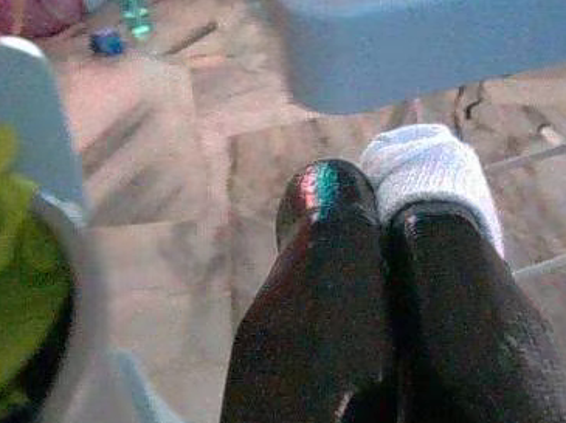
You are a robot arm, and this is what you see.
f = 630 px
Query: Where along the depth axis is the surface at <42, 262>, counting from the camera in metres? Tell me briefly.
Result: Roughly 0.407 m.
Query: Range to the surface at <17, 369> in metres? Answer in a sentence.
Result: That's 0.369 m.
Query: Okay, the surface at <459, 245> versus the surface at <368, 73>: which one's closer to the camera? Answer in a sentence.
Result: That's the surface at <459, 245>.
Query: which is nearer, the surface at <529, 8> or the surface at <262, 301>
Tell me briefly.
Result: Looks like the surface at <262, 301>.
